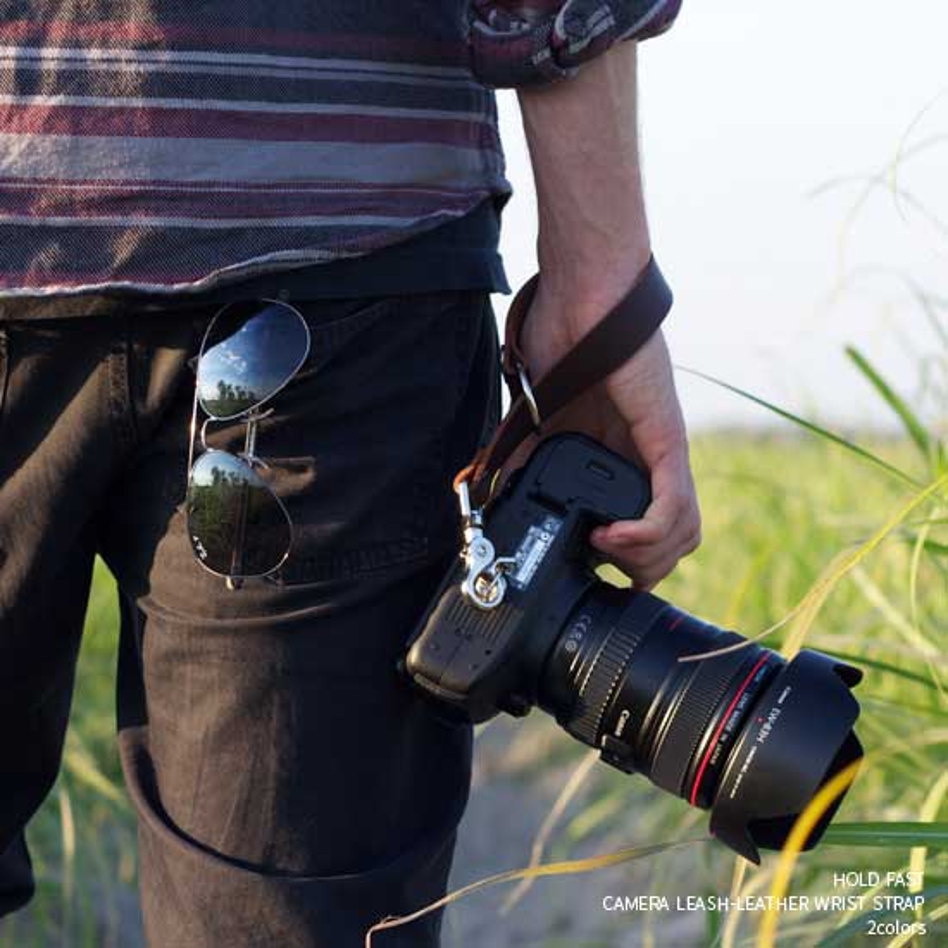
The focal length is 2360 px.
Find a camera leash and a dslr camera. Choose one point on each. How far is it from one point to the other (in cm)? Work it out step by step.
Camera leash: at (547, 405), depth: about 114.8 cm
Dslr camera: at (628, 657), depth: about 115.7 cm
Gap across the image: about 12.9 cm
Depth gap = 115.7 - 114.8 = 0.9 cm
Distance = sqrt(gap across the image^2 + depth gap^2) = sqrt(12.9^2 + 0.9^2) = 12.9 cm
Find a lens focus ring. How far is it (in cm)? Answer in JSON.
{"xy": [695, 716], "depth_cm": 114.5}
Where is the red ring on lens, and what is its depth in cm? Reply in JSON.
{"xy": [721, 728], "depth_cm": 114.3}
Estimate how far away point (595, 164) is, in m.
1.107
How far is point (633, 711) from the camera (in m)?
1.160
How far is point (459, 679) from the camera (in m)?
1.117
